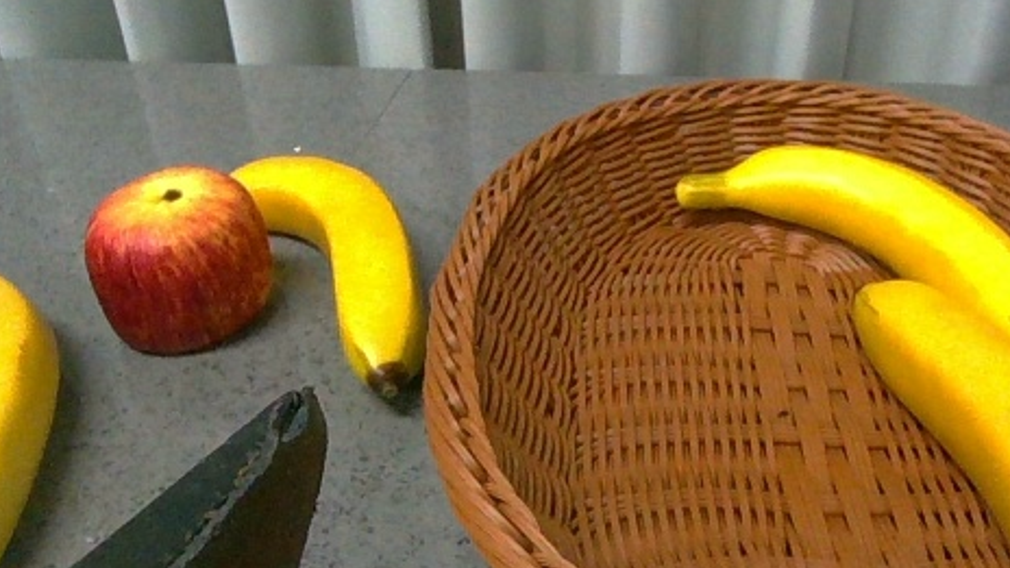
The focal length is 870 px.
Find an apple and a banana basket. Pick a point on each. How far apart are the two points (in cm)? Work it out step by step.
Apple: at (177, 255), depth ≈ 32.9 cm
Banana basket: at (680, 462), depth ≈ 28.6 cm
Offset in the image plane ≈ 19.8 cm
Depth offset = 32.9 - 28.6 = 4.3 cm
Straight-line distance = √(offset in the image plane² + depth offset²) = √(19.8² + 4.3²) = 20.3 cm
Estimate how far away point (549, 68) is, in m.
0.66
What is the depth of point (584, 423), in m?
0.30
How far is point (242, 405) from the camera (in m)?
0.32
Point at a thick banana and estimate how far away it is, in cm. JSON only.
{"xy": [884, 207], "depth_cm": 36.7}
